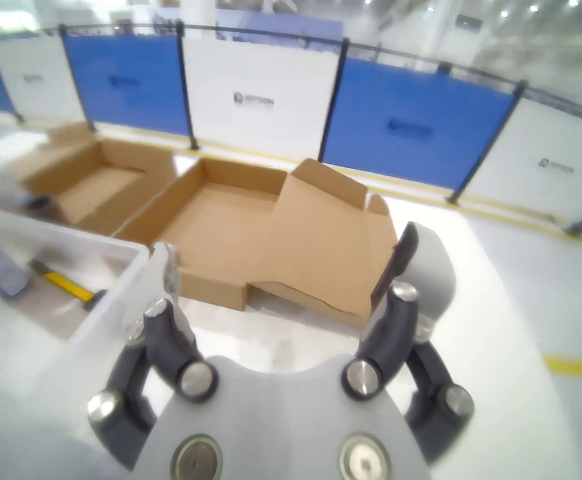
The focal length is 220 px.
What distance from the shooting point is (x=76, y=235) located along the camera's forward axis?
0.268m

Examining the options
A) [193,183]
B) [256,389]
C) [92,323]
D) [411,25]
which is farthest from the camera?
[411,25]

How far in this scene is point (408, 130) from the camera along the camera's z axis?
6.556ft

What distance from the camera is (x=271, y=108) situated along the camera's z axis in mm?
2154

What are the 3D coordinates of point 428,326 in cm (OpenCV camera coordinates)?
(5.1, 3.3, 7.5)

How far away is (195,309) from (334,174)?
39.1cm

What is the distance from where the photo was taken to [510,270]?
5.403 ft

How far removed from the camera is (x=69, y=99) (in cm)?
250.5

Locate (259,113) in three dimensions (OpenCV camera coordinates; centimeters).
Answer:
(-24.8, -122.0, 221.1)

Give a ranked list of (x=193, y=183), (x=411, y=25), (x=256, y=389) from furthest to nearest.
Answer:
(x=411, y=25)
(x=193, y=183)
(x=256, y=389)

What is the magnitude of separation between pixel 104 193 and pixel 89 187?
5.2cm

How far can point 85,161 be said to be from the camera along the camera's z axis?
51.9cm

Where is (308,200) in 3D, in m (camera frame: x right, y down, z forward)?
(0.049, -0.067, 0.456)

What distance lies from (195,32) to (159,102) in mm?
840

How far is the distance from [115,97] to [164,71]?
30.69 inches

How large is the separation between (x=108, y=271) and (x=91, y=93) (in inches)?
132.64

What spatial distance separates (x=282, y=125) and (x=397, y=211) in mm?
2017

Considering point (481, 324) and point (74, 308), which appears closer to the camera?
point (74, 308)

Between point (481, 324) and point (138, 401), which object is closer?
point (138, 401)

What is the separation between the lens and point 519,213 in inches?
90.44

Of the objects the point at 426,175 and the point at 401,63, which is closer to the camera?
the point at 401,63

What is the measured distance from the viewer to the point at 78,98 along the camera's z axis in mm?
2482

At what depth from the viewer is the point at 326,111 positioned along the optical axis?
2.052 m
